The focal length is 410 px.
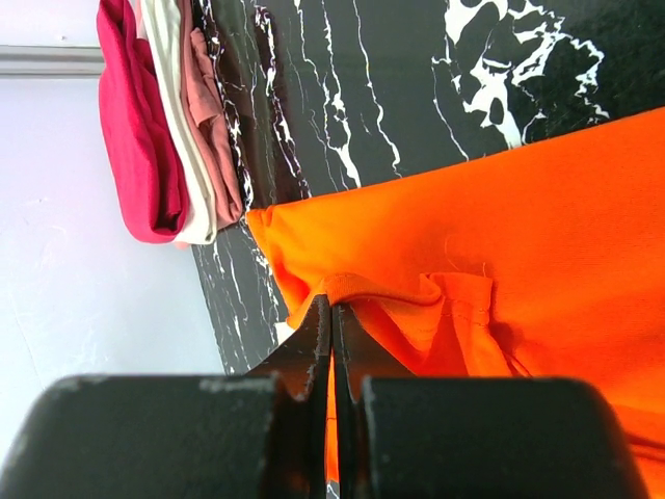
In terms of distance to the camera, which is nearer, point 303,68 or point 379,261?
point 379,261

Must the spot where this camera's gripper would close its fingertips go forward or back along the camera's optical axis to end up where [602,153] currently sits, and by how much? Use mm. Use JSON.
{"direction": "back", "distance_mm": 22}

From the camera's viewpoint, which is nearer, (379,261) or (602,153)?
(602,153)

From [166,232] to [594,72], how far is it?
1.084 ft

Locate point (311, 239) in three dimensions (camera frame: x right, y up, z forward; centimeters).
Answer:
(-1.7, 0.9, 27.1)

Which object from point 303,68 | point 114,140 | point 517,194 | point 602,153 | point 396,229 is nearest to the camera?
point 602,153

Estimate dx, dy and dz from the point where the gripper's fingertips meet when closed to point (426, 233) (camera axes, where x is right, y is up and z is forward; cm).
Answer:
(4.5, 2.9, 4.6)

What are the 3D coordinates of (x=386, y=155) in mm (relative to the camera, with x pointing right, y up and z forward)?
(25, 51, 210)

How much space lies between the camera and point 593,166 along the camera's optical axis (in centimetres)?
13.1

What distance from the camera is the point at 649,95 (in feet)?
0.38

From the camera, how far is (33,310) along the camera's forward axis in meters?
0.51

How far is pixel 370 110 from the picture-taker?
0.21 m

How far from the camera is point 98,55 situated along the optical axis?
549mm

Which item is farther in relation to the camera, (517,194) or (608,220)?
(517,194)

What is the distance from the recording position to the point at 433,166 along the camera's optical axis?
0.19 metres

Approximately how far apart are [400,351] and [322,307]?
0.06 m

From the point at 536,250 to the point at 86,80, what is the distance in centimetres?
63.0

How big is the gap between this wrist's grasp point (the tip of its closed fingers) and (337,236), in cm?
10.6

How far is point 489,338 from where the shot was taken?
0.563ft

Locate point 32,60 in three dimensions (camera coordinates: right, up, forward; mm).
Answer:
(-388, 246, 514)

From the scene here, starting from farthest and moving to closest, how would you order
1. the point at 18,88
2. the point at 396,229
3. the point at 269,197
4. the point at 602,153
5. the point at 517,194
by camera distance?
the point at 18,88 → the point at 269,197 → the point at 396,229 → the point at 517,194 → the point at 602,153

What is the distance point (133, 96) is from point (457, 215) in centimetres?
29.5

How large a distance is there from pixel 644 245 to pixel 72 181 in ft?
2.03

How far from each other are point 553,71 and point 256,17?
221 millimetres

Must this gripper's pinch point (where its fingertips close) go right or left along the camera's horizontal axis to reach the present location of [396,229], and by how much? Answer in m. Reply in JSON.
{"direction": "right", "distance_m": 0.032}

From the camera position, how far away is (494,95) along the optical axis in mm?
154

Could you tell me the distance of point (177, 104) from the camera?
0.35 m
